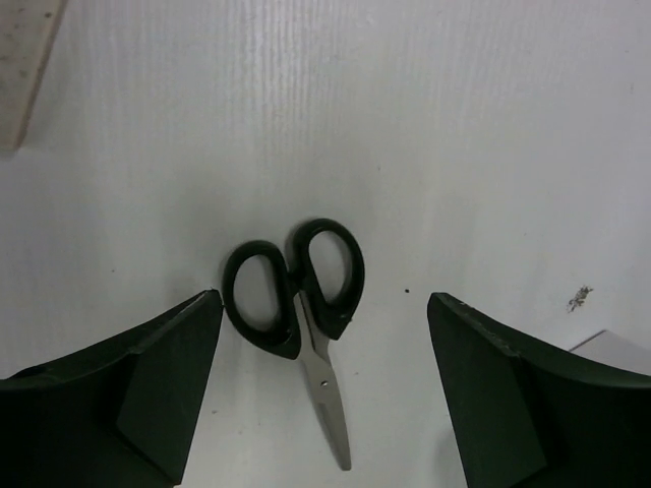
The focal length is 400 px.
1. How far does the scissors sit to either side of the jaws?
Left 0.6cm
2. distance camera the scissors
18.7cm
